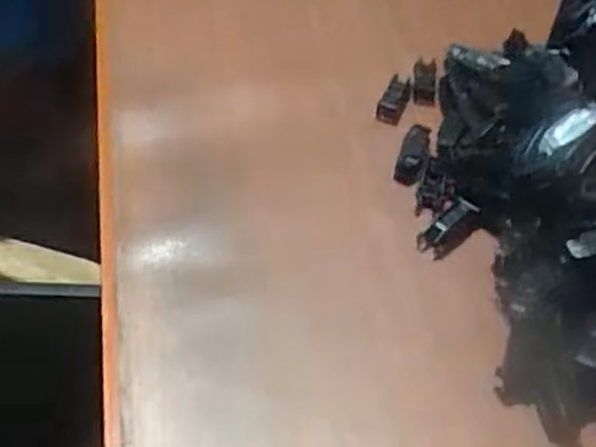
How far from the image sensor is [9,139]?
3.402 ft

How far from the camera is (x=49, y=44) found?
961mm

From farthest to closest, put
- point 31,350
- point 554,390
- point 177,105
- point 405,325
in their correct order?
point 31,350, point 177,105, point 405,325, point 554,390

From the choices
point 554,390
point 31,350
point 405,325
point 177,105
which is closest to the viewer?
point 554,390

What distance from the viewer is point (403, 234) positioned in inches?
21.04

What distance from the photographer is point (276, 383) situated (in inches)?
17.31

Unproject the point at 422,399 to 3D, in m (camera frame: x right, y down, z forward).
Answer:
(0.067, 0.095, 0.442)

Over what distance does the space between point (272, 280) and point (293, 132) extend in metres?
0.13

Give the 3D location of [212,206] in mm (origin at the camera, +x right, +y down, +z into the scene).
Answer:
(-55, -11, 534)

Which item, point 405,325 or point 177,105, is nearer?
point 405,325

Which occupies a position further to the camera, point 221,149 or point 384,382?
point 221,149

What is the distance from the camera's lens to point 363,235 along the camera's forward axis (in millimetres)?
525

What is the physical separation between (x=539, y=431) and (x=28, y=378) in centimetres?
65.3

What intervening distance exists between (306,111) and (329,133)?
0.03 m

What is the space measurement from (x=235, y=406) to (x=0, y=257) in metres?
0.66

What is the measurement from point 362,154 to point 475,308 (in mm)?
147

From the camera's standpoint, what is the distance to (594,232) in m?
0.46

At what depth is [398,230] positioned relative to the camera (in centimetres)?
53.6

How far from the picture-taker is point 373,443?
420mm

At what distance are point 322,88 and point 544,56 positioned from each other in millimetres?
172

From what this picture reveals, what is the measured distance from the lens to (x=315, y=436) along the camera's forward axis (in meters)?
0.42

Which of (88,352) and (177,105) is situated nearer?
(177,105)

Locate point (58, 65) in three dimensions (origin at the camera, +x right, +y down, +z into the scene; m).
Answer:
(-0.284, -0.187, 0.983)
